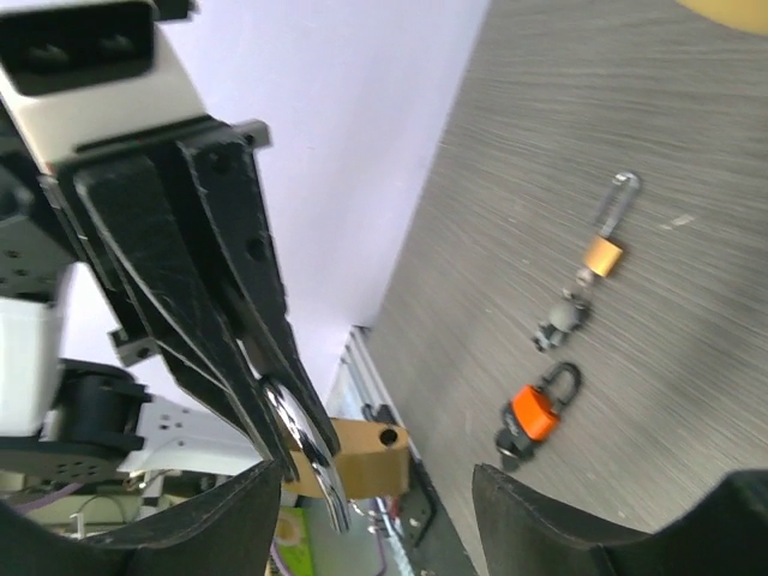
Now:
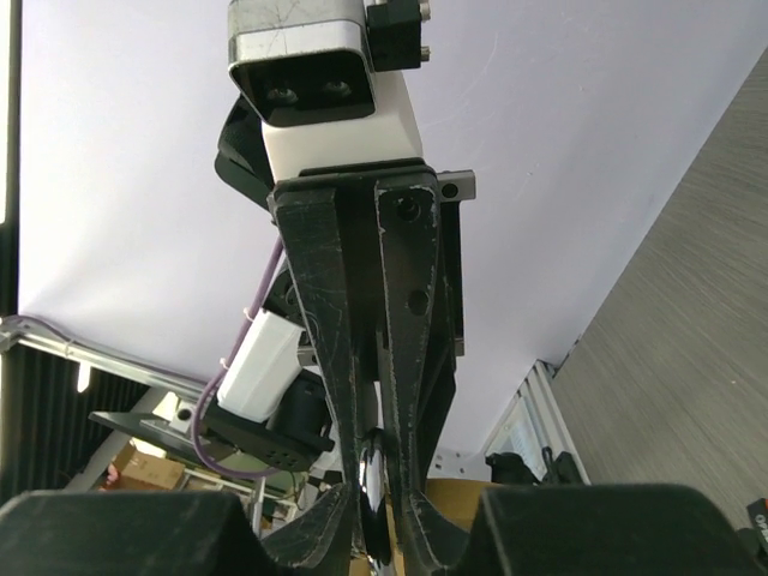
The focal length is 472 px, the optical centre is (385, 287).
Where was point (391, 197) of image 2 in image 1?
moved
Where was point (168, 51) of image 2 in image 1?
out of view
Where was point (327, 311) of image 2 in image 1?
moved
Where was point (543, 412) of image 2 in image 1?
[364, 375]
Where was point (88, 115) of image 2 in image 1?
out of view
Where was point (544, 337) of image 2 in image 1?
[357, 306]
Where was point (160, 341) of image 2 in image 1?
out of view
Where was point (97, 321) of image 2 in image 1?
out of view
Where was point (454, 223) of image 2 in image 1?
moved
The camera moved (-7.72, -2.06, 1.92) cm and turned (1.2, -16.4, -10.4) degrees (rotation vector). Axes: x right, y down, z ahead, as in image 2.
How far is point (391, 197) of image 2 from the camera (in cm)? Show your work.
Match in image 1: it moved, so can't triangulate
Depth by eye: about 14.4 cm
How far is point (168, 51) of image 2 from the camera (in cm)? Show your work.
Match in image 1: out of view, so can't triangulate
Depth by eye: about 55.0 cm
